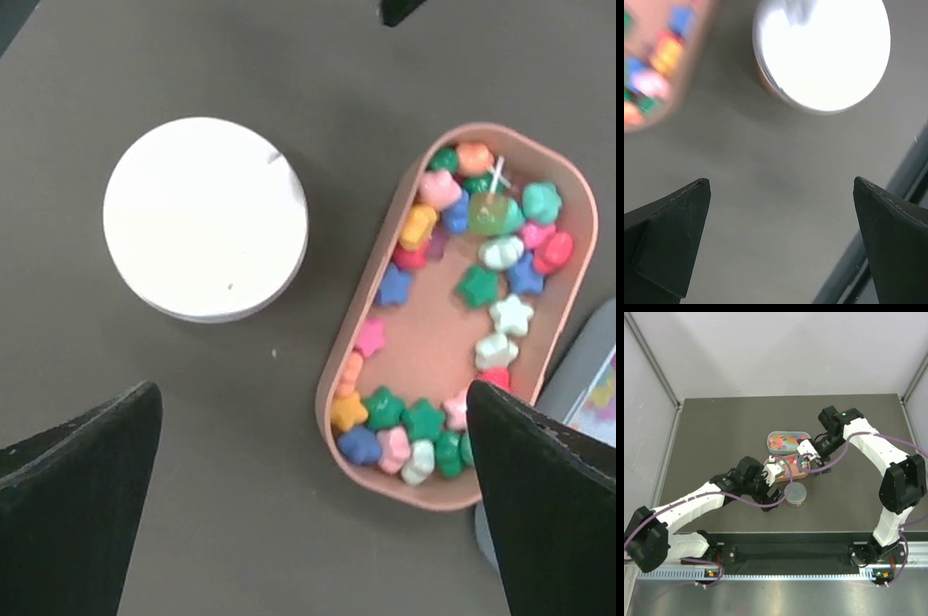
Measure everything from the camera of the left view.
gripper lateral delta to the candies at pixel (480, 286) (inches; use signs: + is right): 3.4
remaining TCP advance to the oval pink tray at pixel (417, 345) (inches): 4.2
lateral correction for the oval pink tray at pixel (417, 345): right
